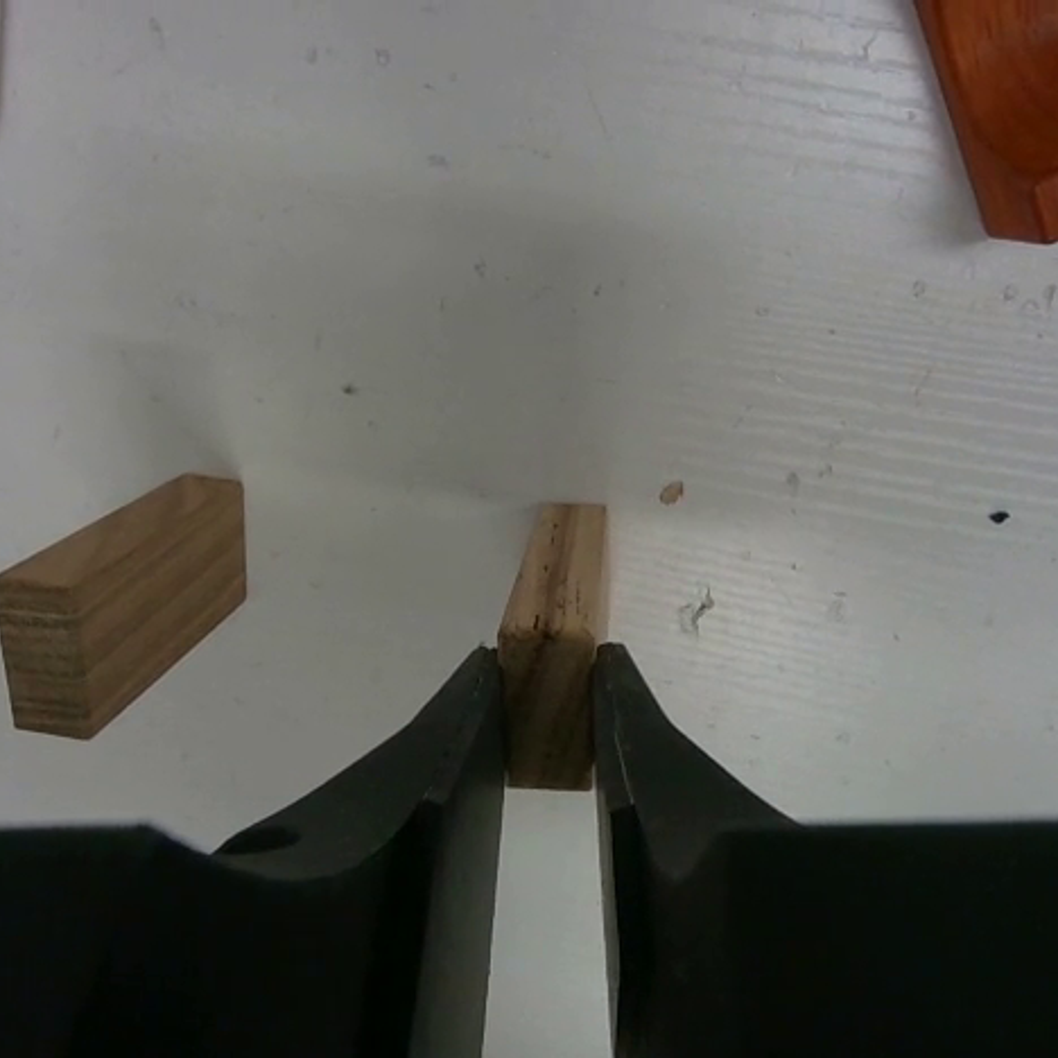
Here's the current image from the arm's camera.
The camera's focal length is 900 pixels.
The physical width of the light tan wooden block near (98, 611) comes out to 0.031 m.
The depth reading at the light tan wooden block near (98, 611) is 0.151 m.
